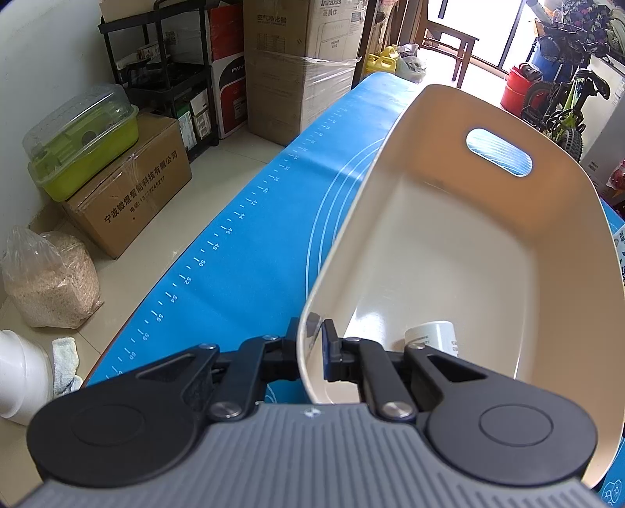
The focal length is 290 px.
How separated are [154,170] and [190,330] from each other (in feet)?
2.313

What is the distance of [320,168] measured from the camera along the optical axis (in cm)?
31.8

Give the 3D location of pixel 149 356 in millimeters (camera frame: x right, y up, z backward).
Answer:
(-130, -79, -194)

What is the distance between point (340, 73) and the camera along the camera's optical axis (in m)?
0.913

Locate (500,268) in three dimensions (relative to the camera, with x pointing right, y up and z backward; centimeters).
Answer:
(19.4, -1.3, -26.1)

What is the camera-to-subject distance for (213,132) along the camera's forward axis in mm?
976

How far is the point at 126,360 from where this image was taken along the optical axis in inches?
7.38

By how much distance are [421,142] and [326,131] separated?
134mm

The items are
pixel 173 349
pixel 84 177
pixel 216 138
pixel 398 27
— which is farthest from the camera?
pixel 398 27

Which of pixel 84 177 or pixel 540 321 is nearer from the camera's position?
pixel 540 321

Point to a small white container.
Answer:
[434,336]

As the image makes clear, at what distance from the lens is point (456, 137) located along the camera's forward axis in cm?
26.1

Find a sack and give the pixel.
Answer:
[51, 281]

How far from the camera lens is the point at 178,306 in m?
0.219

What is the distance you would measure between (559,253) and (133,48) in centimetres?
125.8

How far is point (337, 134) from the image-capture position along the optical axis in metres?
0.357

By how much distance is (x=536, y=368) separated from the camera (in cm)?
18.7

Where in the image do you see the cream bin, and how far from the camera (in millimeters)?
(508, 219), 286 millimeters

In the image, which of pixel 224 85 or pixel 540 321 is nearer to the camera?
pixel 540 321

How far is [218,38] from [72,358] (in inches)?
40.84
